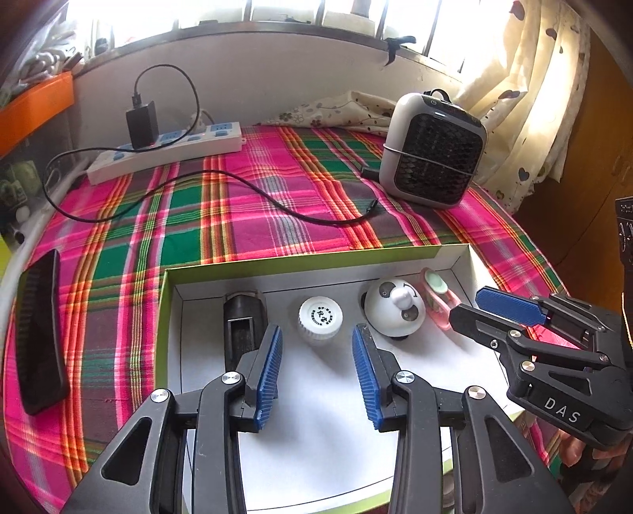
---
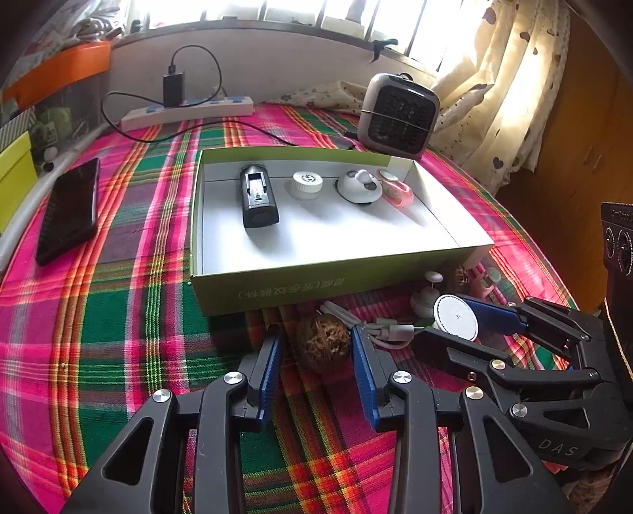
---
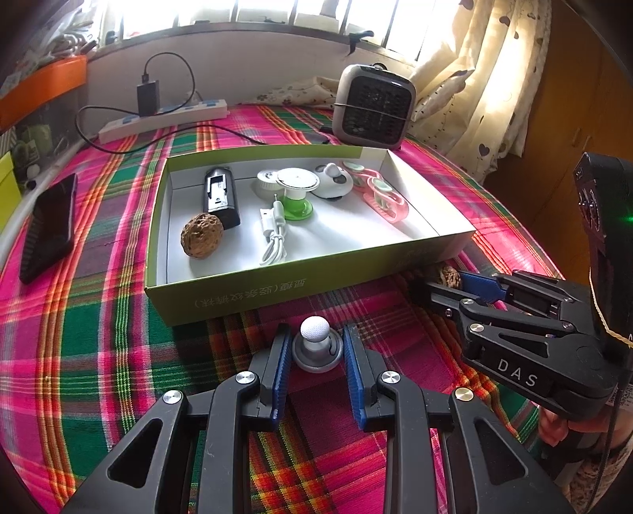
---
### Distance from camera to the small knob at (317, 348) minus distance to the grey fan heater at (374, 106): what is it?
Roughly -0.18 meters

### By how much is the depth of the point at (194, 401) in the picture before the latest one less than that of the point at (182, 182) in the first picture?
0.18 meters

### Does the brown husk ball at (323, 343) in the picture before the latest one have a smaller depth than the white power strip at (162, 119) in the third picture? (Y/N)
Y

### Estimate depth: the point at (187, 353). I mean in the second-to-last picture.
Roughly 0.11 meters

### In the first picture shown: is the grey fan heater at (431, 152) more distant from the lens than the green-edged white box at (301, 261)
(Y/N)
Y

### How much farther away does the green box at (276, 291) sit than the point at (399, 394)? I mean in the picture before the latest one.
Roughly 0.05 meters

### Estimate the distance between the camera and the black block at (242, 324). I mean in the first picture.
Roughly 0.13 meters

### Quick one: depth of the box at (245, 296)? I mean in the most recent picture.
Roughly 0.12 meters

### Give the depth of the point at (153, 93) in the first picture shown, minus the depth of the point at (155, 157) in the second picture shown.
0.06 meters

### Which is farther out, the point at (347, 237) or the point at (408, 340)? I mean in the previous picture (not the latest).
The point at (347, 237)

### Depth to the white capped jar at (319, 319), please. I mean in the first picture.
Roughly 0.14 meters

